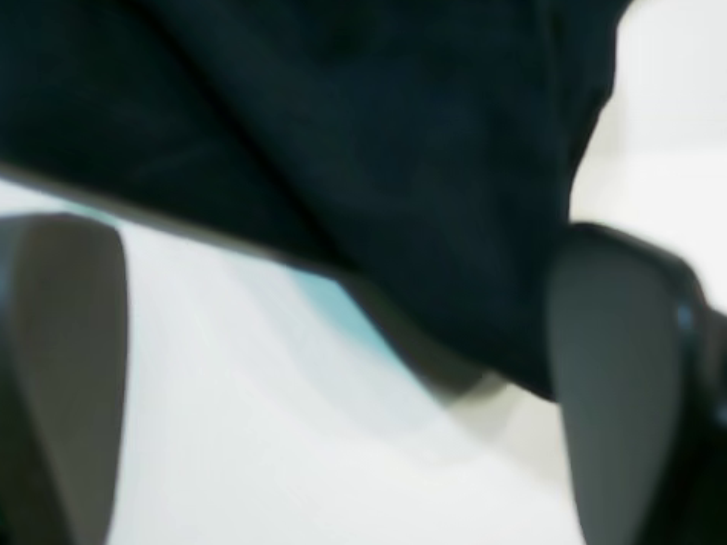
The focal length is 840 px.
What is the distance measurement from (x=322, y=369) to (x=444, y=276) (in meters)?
0.041

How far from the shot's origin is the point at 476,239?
201 mm

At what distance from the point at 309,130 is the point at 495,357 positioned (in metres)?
0.071

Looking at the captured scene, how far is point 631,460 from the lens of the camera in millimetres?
86

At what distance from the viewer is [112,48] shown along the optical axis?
0.669 feet

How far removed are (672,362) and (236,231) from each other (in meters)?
0.146

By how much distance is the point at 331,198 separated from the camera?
0.201 m

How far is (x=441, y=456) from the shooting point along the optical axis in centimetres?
21.9

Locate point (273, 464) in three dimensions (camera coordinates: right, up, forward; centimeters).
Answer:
(-2.3, -4.8, 20.5)

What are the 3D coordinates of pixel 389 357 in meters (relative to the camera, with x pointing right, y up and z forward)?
(0.007, -0.023, 0.219)

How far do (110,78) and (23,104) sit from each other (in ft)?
0.069

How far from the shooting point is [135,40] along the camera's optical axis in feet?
0.679

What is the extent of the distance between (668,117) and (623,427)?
7.51 inches

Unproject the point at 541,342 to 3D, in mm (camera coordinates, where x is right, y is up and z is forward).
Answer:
(42, -17, 198)

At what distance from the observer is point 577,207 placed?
244mm

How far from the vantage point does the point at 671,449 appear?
0.079 metres

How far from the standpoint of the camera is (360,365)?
216 mm

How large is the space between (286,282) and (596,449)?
12.9 centimetres
